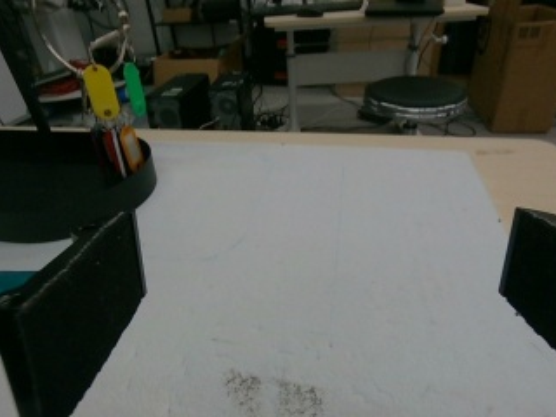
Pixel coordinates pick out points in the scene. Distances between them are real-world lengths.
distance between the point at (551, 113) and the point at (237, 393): 241.8 cm
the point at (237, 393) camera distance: 18.9 cm
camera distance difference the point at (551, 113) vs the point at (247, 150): 157.1 cm
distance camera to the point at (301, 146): 42.7 cm
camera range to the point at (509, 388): 18.2 cm
